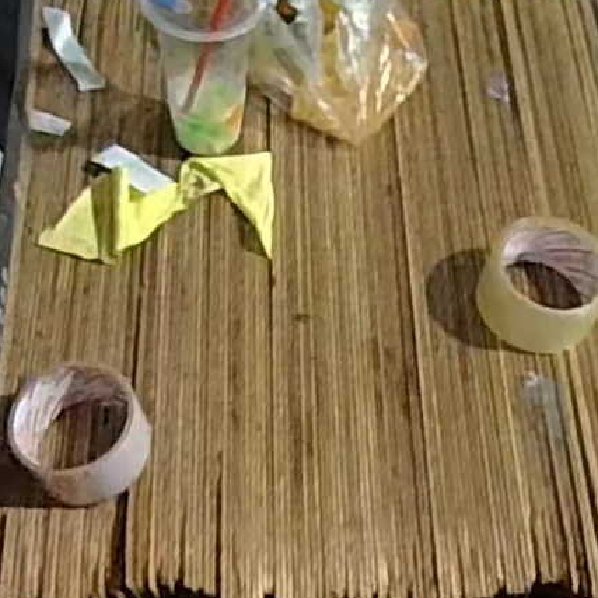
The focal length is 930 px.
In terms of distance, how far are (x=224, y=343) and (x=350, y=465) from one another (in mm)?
134

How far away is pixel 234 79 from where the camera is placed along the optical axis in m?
0.748

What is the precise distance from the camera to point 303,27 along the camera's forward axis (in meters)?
0.758

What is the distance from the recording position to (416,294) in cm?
73.2

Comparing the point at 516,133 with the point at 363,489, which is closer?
the point at 363,489

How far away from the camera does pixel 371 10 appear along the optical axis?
32.18 inches

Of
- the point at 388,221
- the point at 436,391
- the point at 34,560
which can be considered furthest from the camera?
the point at 388,221

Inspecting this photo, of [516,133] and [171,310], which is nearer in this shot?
[171,310]

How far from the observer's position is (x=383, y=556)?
0.619 meters

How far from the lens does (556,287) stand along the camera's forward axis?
742mm

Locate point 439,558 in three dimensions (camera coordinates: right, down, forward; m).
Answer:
(0.095, 0.175, 0.620)

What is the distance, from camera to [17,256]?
727mm

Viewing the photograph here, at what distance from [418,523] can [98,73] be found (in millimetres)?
488

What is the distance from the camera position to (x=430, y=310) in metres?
0.725

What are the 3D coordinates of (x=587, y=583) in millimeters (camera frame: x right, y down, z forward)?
(194, 191, 616)

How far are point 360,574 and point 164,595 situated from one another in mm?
131

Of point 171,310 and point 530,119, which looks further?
point 530,119

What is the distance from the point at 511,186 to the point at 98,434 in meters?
0.403

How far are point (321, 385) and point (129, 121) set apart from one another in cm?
30.5

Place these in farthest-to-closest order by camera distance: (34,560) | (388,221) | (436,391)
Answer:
1. (388,221)
2. (436,391)
3. (34,560)

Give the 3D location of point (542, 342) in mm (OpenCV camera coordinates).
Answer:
(186, 33, 710)

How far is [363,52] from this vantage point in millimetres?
808

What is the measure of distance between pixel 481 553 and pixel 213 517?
0.183m
